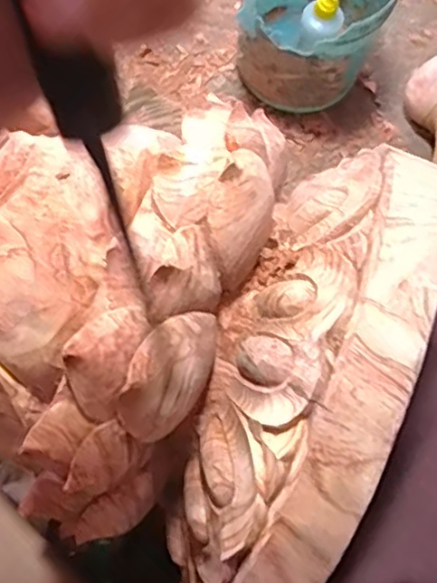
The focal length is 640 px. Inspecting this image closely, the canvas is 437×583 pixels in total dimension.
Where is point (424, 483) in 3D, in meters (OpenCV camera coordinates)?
(0.089, 0.083, 0.286)

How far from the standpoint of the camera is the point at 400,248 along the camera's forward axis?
0.246 metres

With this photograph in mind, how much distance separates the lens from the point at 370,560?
26.4cm

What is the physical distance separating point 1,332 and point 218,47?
14.52 inches

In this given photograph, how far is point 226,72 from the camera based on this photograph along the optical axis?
0.542 m

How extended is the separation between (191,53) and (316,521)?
1.399 feet

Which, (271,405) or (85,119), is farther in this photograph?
(271,405)

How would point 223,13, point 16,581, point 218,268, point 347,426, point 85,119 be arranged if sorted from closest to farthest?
point 85,119
point 347,426
point 218,268
point 16,581
point 223,13

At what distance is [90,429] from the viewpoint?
0.837ft

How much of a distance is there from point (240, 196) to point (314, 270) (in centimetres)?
4.3

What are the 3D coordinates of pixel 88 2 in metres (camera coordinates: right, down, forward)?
(-0.021, -0.047, 0.100)

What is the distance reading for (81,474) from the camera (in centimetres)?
25.3

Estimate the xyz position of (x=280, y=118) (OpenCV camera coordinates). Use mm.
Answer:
(52, -146, 534)

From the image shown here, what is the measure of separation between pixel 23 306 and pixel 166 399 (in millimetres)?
73

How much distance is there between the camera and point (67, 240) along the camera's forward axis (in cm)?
26.5

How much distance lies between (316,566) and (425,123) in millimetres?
381

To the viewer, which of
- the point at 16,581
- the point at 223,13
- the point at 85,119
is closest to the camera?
the point at 85,119

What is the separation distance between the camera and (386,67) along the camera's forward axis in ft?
1.800

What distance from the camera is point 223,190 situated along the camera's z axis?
9.96 inches

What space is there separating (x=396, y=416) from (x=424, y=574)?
79 mm

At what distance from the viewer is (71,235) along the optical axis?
0.266 metres

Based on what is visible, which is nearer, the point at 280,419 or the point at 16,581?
the point at 280,419
